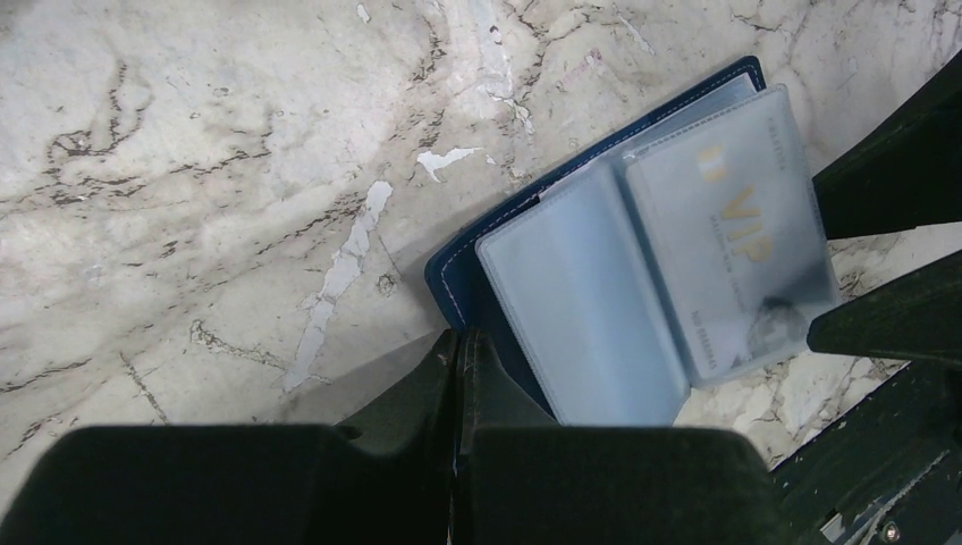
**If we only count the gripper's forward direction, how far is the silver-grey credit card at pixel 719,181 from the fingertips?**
4.7 cm

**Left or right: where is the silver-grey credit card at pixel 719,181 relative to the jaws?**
right

